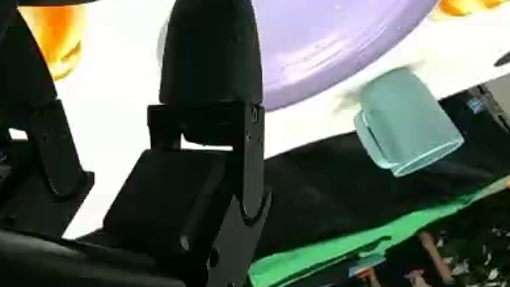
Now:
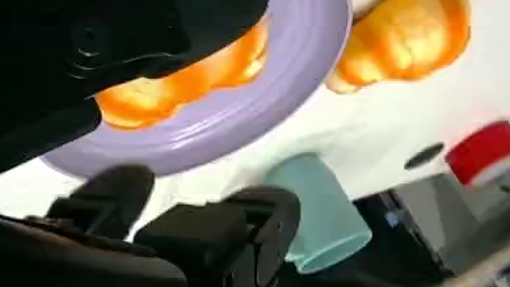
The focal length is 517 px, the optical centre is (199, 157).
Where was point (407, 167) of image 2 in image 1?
[497, 64]
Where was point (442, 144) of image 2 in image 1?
out of view
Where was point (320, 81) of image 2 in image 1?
[423, 17]
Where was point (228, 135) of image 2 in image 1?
[335, 69]
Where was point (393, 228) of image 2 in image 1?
[477, 114]
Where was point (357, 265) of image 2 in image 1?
hidden
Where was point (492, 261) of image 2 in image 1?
out of view
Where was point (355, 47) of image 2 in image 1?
out of view
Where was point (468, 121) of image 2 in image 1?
out of view
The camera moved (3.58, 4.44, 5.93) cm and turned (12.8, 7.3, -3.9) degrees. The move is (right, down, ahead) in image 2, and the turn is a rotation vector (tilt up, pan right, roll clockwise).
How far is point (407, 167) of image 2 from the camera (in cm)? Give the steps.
In image 1: (497, 64)
Lens distortion: small
Corrected for the turn = (497, 64) rotated by (-12.8, -7.3, 3.9) degrees = (414, 199)
Shift in y = 199 − 167 = 32 px
Pixels from centre = 199 − 157 = 42 px
Depth = (focal length × move down − pixels from centre × move ahead) ÷ shift = (517 × 4.44 − 42 × 5.93) ÷ 32 = (2295.48 − 249.06) ÷ 32 = 2046.42 ÷ 32 = 64.0 cm
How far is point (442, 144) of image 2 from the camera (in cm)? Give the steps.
In image 1: out of view, so can't triangulate
Depth ≈ 63.0 cm
